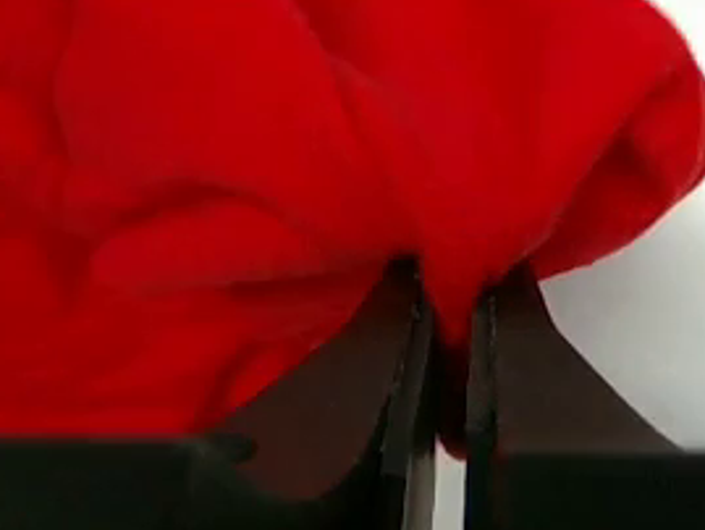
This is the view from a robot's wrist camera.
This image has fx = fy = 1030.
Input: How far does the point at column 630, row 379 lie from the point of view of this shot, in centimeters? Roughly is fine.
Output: approximately 31cm
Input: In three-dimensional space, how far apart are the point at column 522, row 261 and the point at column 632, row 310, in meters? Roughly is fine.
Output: approximately 0.19m
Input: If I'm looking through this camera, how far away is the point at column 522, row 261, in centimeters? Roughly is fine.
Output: approximately 13cm
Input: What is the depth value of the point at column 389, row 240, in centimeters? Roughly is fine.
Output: approximately 14cm
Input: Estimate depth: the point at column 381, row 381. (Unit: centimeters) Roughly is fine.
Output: approximately 9cm
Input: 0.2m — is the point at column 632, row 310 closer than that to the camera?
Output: no
